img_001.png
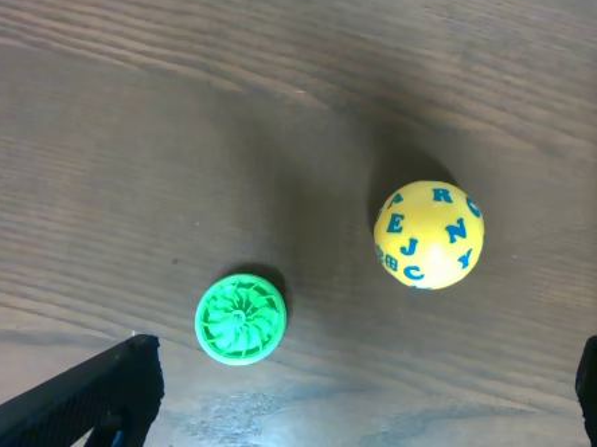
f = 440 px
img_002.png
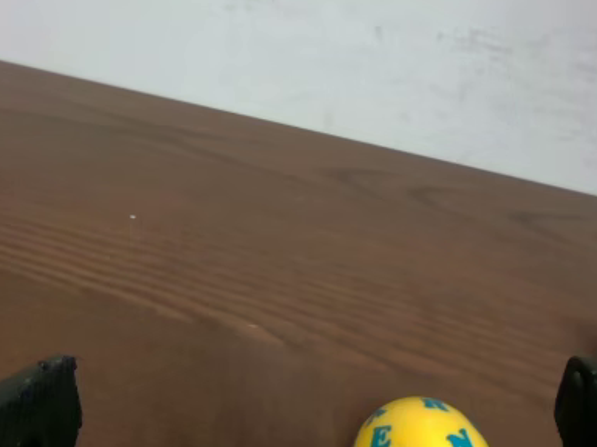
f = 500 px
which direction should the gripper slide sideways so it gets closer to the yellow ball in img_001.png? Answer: right
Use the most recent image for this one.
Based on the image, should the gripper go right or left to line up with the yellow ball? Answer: right
